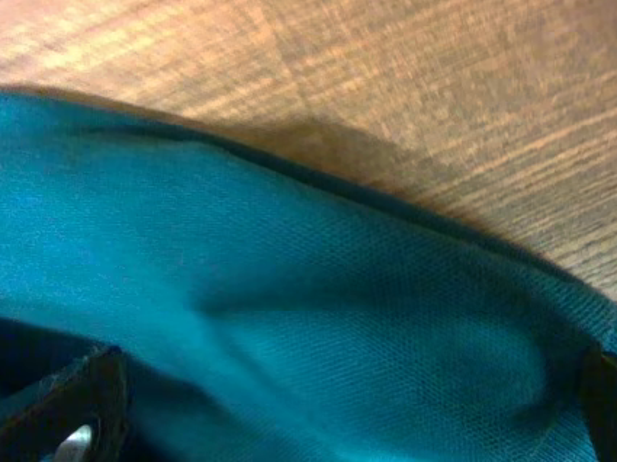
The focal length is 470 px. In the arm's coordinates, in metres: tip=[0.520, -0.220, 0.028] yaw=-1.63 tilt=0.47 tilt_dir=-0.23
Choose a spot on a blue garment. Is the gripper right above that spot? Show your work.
Blue garment: at (337, 330)
Going straight down, the gripper lands at: (358, 351)
Gap right in the picture: about -0.005 m
Gap up in the picture: about 0.005 m
Picture right, in the arm's axes = (cos(yaw), sin(yaw)) = (cos(-1.63), sin(-1.63)) = (-0.059, -0.998)
Picture up, in the arm's axes = (-sin(yaw), cos(yaw)) = (0.998, -0.059)
Move = gap right * picture right + gap up * picture up = -0.005 * (-0.059, -0.998) + 0.005 * (0.998, -0.059) = (0.005, 0.005) m
Goal = tip + move = (0.520, -0.220) + (0.005, 0.005) = (0.525, -0.215) m
Distance to move = sqrt(0.005^2 + 0.005^2) = 0.007 m
Lined up (within 0.02 m)? 0.007 < 0.02, so yes
